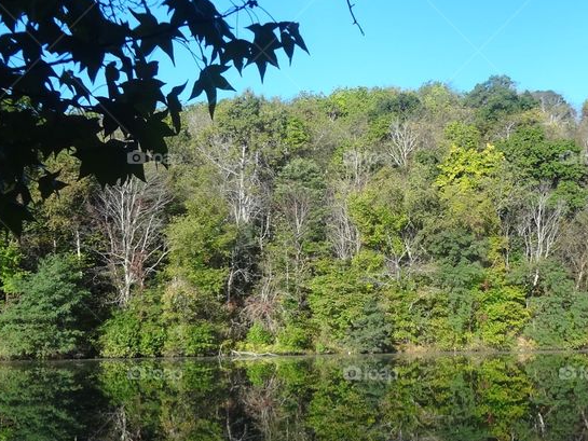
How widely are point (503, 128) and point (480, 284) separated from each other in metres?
12.2

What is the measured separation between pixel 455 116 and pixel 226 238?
64.5 feet

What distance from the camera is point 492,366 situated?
20579 mm

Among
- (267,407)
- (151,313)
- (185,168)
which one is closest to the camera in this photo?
(267,407)

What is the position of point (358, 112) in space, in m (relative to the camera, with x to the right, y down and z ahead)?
(4.60, -7.60, 46.64)

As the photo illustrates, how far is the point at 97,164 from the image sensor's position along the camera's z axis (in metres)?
1.86

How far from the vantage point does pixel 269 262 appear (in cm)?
2958

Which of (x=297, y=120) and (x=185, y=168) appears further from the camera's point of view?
(x=297, y=120)

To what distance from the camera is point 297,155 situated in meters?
38.7

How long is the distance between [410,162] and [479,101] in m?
14.9

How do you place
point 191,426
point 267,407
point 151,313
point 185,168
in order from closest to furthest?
point 191,426
point 267,407
point 151,313
point 185,168

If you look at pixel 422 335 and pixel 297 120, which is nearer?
pixel 422 335

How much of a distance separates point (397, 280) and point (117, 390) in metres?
15.2

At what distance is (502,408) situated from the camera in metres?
11.5

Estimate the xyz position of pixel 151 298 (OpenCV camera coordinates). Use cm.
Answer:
(-551, 304, 2648)

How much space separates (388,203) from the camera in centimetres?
2911

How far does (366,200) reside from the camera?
2873 centimetres

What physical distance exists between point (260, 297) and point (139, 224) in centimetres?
585

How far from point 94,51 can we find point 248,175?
31.1m

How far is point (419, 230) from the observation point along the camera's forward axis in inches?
1160

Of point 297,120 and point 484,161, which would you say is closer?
point 484,161

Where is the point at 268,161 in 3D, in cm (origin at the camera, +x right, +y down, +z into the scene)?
(-134, -317, 3579)

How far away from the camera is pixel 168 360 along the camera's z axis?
24.9 meters
